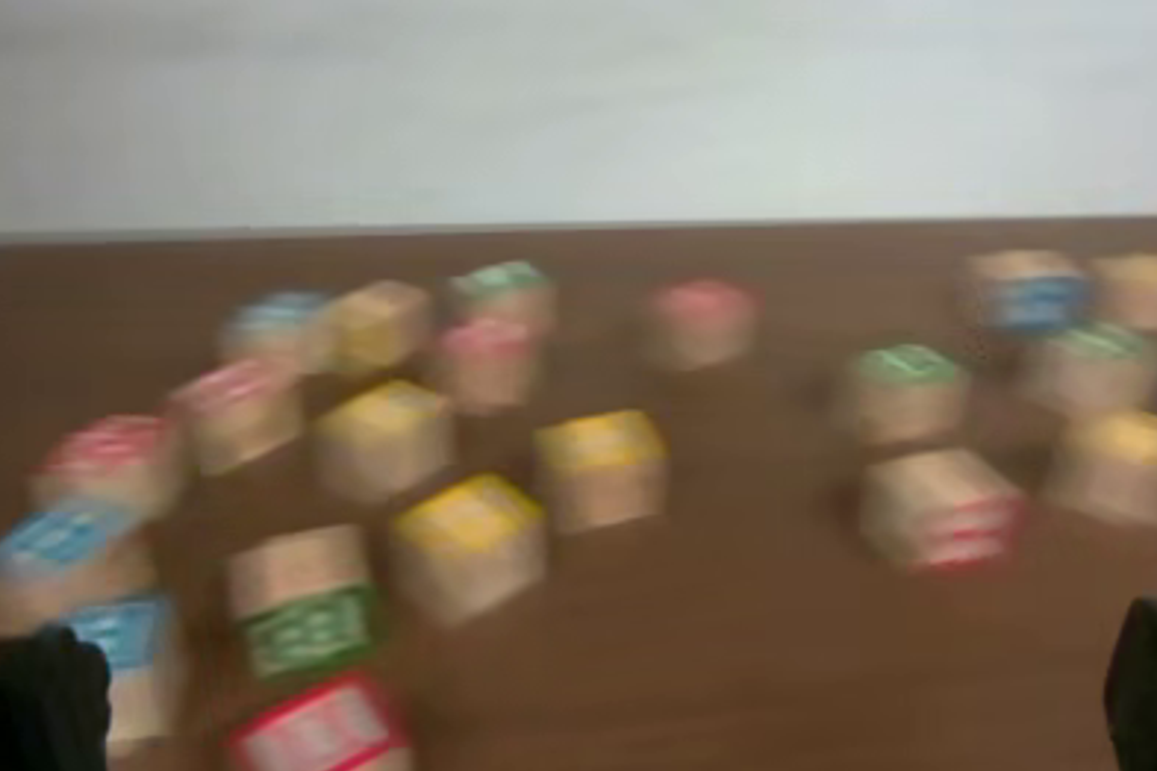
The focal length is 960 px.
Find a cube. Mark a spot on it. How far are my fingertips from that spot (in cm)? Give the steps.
Where the fingertips would meet: pixel (568, 675), depth ≈ 9.5 cm
Cube: pixel (599, 451), depth ≈ 36.7 cm
Ahead = object depth - fingertip depth = 36.7 - 9.5 = 27.2 cm
Right of the fingertips ≈ 0.9 cm
Down from the fingertips ≈ 1.0 cm
Total distance = sqrt(ahead^2 + right^2 + down^2) = sqrt(27.2^2 + 0.9^2 + 1.0^2) = 27.2 cm
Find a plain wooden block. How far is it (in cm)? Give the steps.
Location: (239, 410)
Edge pixels: (226, 365), (260, 453)
Span in pixels = sqrt((260 - 226)^2 + (453 - 365)^2) = 94 px
Real span ≈ 4.0 cm
Distance = focal length * real span / span in pixels = 960 * 4.0 / 94 = 40.9 cm
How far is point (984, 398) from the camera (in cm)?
45.8
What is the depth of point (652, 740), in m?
0.289
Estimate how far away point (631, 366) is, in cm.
48.1
